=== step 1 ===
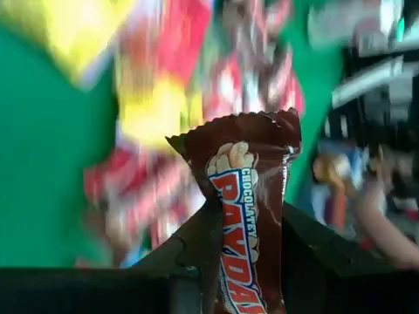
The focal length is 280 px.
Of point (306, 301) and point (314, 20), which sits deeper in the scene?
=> Point (314, 20).
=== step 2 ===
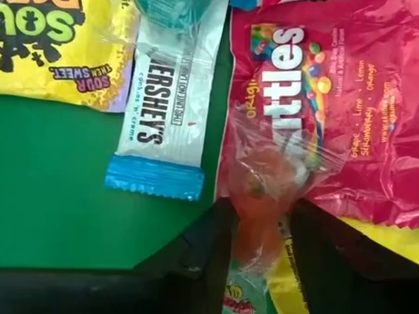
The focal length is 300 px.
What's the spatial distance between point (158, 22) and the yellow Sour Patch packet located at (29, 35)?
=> Approx. 1.7 inches.
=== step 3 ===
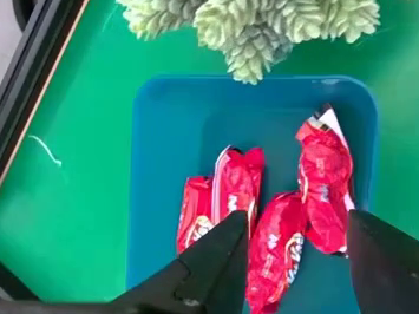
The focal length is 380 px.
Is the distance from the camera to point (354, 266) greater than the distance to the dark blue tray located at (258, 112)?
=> No.
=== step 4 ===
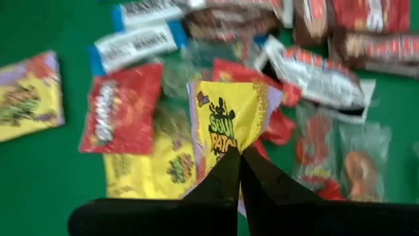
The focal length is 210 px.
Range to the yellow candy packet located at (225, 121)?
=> Approx. 4.3 inches.
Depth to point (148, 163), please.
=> Approx. 6.8 inches.
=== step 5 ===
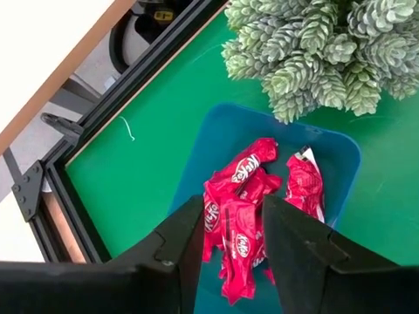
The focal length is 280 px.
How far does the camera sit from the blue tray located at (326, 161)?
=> Approx. 10.3 inches.
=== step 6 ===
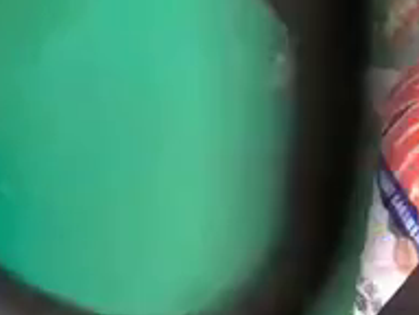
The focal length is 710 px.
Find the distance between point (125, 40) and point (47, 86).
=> Approx. 1.7 inches.
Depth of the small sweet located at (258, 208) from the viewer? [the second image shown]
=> Approx. 4.0 inches.
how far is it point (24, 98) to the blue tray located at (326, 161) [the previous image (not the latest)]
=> Approx. 16.4 inches.
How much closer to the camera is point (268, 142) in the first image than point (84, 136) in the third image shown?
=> 9.0 inches.
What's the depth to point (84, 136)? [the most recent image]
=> Approx. 13.4 inches.
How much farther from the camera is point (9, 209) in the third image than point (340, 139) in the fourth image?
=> 6.7 inches.
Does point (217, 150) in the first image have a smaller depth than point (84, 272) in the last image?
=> Yes.
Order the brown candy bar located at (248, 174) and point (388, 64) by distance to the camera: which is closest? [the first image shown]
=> The brown candy bar located at (248, 174).
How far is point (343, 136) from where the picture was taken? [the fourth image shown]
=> Approx. 6.8 inches.
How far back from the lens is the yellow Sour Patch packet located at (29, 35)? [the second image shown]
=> Approx. 4.0 inches.
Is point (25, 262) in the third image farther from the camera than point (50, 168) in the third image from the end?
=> Yes.
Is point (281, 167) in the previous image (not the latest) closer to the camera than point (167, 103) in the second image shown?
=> No.
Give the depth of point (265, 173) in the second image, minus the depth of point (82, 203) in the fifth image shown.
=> -10.2 inches.
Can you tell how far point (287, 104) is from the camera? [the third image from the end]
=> Approx. 6.8 inches.
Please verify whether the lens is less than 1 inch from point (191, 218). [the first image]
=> No.
